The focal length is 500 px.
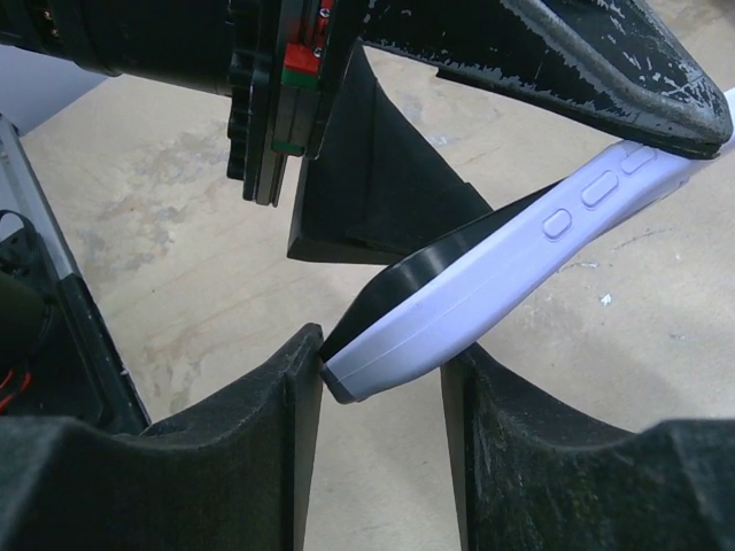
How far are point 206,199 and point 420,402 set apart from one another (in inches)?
8.81

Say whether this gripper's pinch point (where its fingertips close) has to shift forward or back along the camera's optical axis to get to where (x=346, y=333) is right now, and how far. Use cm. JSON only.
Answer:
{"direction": "back", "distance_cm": 4.7}

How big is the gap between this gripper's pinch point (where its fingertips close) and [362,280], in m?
0.149

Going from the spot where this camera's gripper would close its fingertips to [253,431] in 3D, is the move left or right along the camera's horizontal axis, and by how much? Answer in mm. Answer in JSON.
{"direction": "left", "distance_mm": 21}

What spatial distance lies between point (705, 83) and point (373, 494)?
0.208 metres

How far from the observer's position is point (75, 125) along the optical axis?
0.472 m

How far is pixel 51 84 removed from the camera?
20.03 inches

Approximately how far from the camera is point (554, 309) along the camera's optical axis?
25.5cm

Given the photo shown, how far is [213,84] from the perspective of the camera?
4.95 inches

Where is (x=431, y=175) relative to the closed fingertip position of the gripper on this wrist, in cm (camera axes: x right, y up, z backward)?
(1.8, 5.2, -2.2)

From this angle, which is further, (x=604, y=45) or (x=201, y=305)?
(x=201, y=305)

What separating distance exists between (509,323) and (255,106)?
0.194 meters

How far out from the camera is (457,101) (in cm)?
35.1

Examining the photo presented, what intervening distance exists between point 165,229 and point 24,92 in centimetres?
27.7

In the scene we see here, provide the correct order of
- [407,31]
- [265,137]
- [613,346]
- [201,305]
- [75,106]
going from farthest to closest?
1. [75,106]
2. [201,305]
3. [613,346]
4. [265,137]
5. [407,31]

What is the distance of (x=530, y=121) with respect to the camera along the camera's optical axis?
0.324m

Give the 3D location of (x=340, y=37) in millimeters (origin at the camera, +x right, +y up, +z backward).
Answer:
(-4, 40, -83)

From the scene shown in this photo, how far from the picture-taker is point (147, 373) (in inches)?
12.08

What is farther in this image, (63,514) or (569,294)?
(569,294)

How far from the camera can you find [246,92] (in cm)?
12.0

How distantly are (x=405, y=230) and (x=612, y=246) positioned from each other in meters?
0.157

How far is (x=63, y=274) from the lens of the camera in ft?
1.208

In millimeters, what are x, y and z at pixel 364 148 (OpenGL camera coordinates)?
(-1, 42, -167)

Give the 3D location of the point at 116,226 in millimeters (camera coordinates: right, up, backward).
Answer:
(-190, 37, -384)

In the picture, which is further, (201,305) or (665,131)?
(201,305)

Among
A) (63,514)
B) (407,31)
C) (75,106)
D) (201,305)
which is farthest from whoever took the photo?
(75,106)

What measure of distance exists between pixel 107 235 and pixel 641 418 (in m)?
0.371
